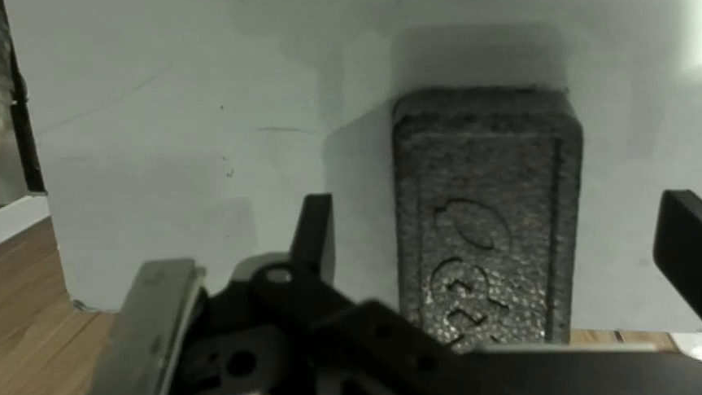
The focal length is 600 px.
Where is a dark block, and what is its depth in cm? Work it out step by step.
Position in the image: (486, 185)
Edges: (395, 219), (577, 219)
Size in the image = 577 − 395 = 182 px
Physical size ≈ 5.1 cm
Depth = focal length × physical size / size in the image = 600 × 5.1 / 182 = 16.8 cm
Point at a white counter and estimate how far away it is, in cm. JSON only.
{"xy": [156, 63], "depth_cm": 19.4}
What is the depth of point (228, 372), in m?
0.114
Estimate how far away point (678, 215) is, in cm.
15.0
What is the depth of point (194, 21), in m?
0.189
